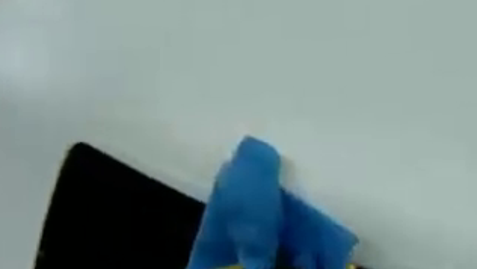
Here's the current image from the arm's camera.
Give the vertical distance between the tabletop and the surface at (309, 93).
It's 0.0cm up.

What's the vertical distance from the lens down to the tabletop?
The camera is at 14.3cm.

